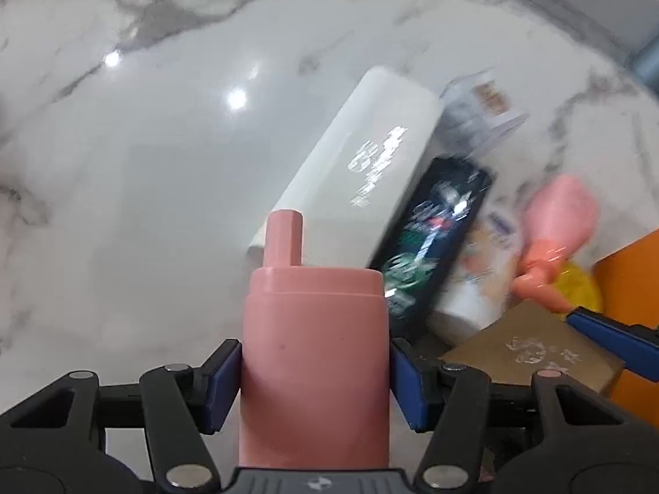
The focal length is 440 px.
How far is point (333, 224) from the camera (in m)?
0.230
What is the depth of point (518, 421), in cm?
8.8
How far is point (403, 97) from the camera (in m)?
0.276
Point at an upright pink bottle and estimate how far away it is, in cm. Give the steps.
Position in the image: (314, 358)
Edge pixels: (242, 339), (389, 341)
Size in the image = sqrt((389 - 242)**2 + (341 - 339)**2) = 147 px
True size ~ 4.6 cm
Depth = focal length * true size / size in the image = 440 * 4.6 / 147 = 13.8 cm
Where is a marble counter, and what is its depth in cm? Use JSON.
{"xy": [176, 102], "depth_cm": 26.8}
